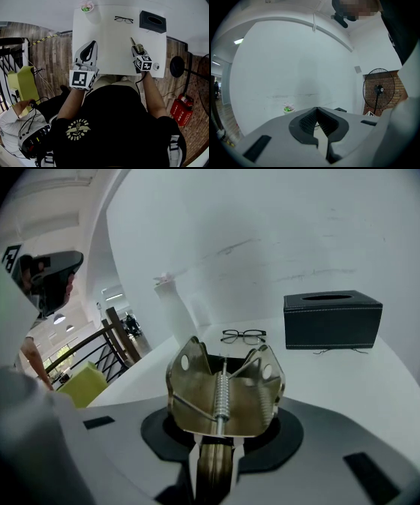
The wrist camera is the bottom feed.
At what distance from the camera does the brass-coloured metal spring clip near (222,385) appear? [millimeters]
103

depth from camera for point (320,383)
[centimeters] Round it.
12

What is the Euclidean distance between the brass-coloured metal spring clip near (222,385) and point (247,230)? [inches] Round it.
17

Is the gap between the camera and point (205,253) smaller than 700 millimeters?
yes

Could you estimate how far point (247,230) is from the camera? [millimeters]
273

